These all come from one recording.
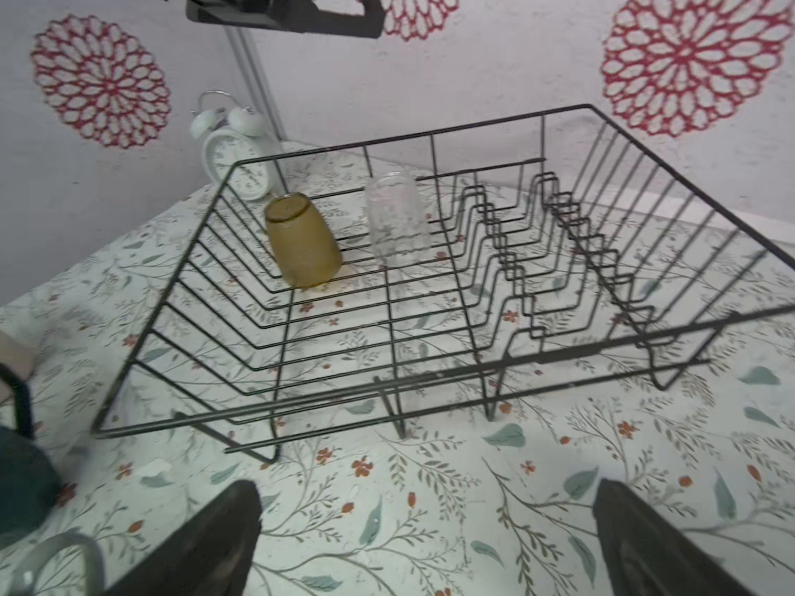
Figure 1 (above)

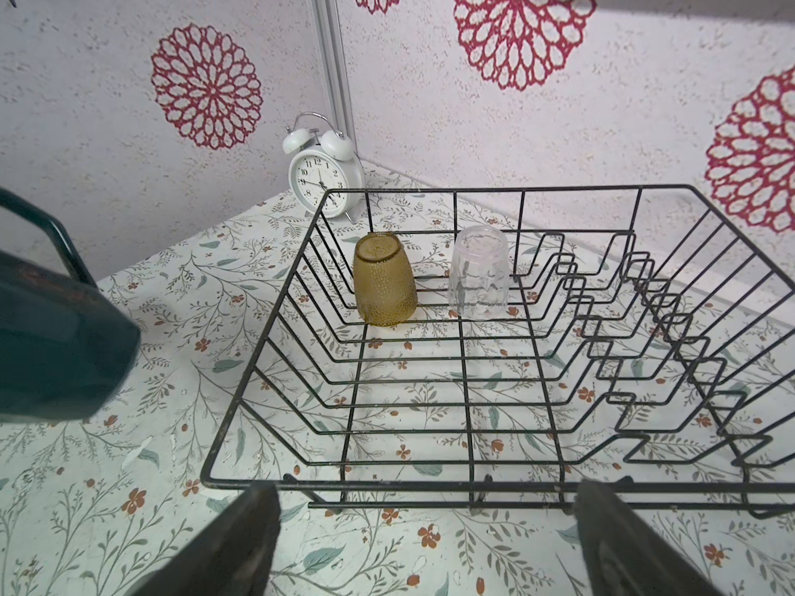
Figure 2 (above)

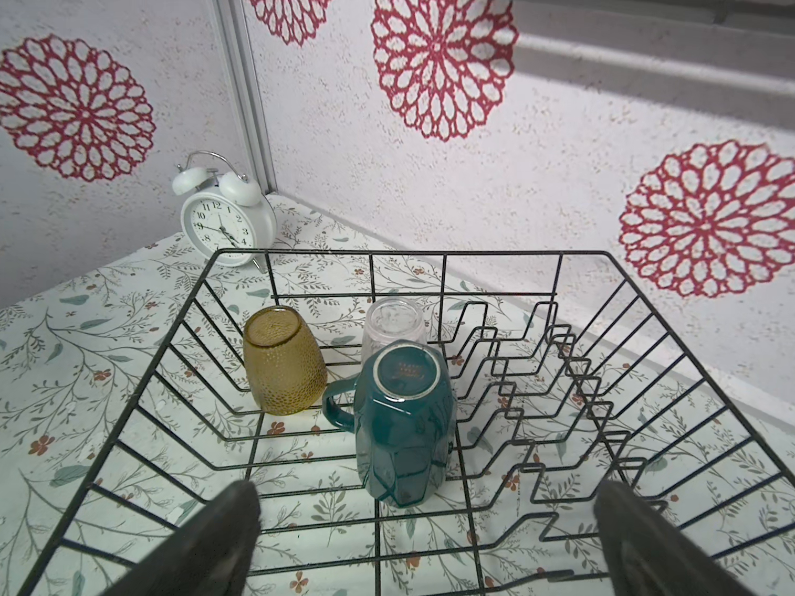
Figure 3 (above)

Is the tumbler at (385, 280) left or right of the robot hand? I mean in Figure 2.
left
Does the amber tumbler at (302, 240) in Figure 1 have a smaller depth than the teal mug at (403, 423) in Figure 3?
nope
